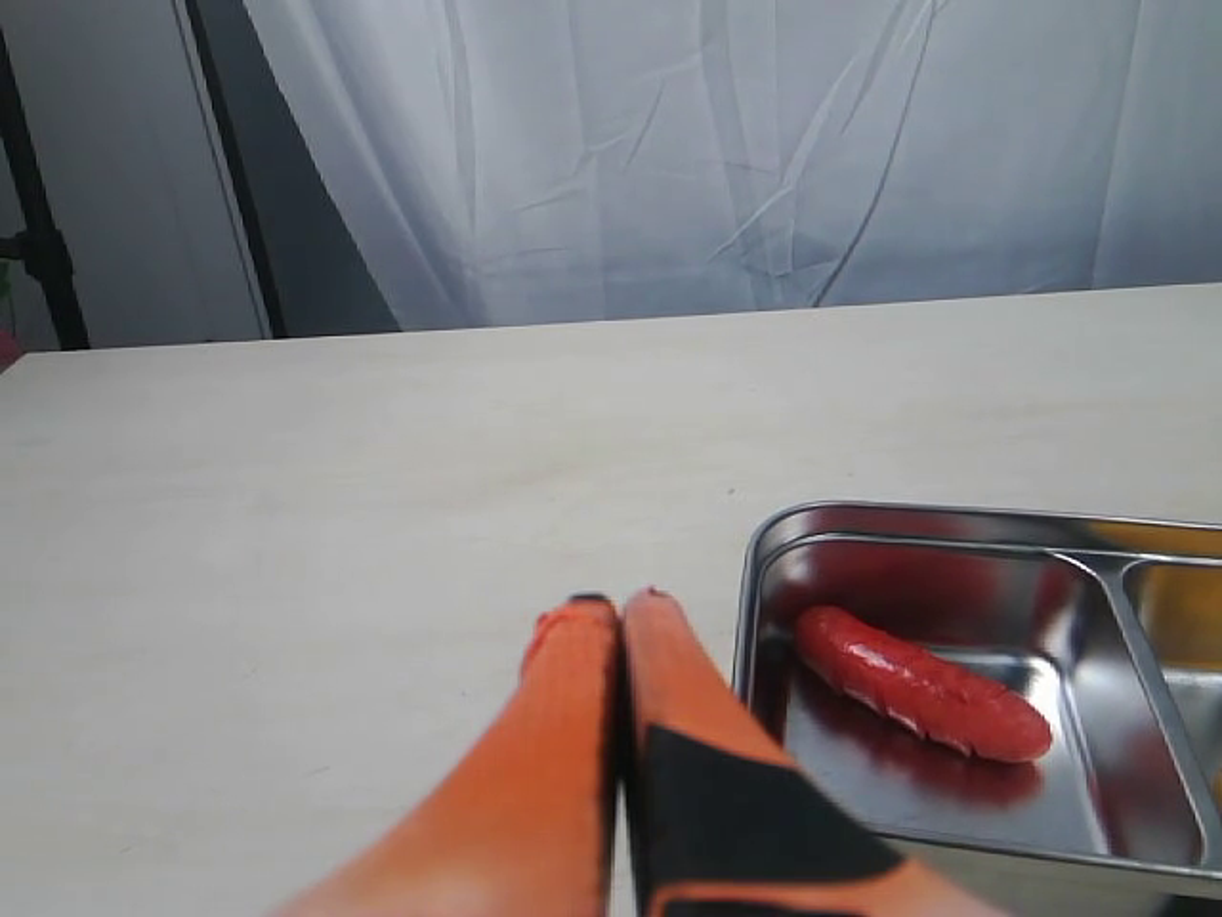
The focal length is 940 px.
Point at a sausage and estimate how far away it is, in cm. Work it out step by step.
Location: (944, 702)
Opposite edges: (903, 725), (935, 657)
Apparent span = sqrt((935 - 903)**2 + (725 - 657)**2) = 75 px
Physical span ~ 2.7 cm
Distance from the camera = focal length * physical span / apparent span = 940 * 2.7 / 75 = 33.8 cm
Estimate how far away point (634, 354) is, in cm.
64.8
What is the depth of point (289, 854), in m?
0.326
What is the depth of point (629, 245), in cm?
76.0
